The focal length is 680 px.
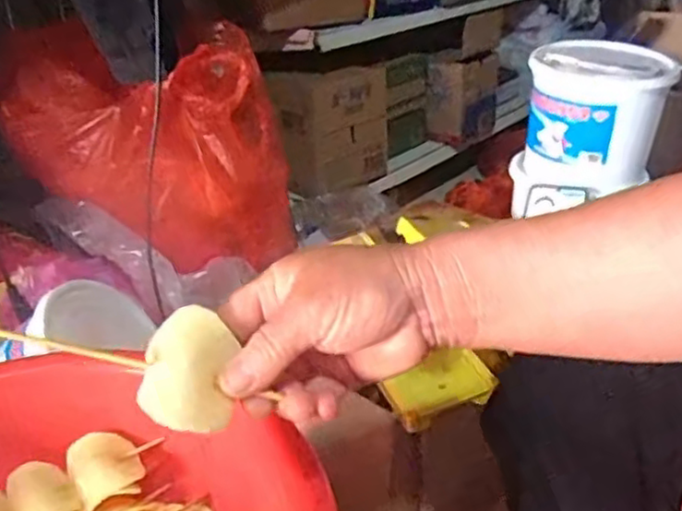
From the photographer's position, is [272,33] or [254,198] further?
[272,33]

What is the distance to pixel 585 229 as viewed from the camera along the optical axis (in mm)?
351

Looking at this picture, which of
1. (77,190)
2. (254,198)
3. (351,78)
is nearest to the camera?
(77,190)

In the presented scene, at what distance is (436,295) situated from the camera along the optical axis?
13.47 inches

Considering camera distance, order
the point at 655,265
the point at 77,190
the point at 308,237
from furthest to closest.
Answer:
the point at 308,237 > the point at 77,190 > the point at 655,265

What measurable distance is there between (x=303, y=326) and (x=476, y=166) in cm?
161.6

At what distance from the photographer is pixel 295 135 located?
1.35 metres

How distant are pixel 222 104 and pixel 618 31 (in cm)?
197.9

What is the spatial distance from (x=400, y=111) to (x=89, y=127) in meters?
0.83

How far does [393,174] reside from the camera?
5.224ft

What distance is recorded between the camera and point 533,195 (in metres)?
0.96

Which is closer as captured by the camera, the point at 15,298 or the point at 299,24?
the point at 15,298

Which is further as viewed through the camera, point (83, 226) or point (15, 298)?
point (83, 226)

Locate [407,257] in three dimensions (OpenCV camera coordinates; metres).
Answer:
(0.034, 0.001, 0.345)

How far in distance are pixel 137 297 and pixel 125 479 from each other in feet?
1.39

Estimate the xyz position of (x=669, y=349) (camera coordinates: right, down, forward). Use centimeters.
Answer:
(17.1, 4.9, 35.7)

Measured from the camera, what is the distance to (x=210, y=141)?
3.170 feet

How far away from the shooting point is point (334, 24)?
1.35 meters

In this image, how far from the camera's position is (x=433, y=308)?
343mm

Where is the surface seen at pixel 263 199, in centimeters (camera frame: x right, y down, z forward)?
(-12.0, -8.6, 104.9)

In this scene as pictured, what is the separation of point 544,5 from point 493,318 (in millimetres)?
2011

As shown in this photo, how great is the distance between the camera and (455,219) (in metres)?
0.96

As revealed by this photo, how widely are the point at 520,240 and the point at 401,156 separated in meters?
1.28
